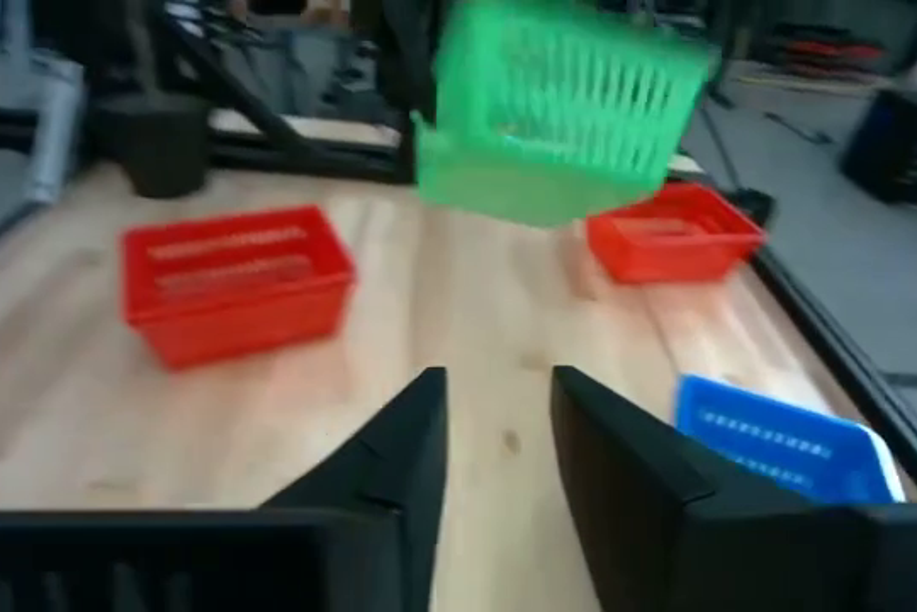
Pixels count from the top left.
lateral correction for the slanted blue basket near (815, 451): Right.
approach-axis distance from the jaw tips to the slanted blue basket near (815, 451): 7.1 in.
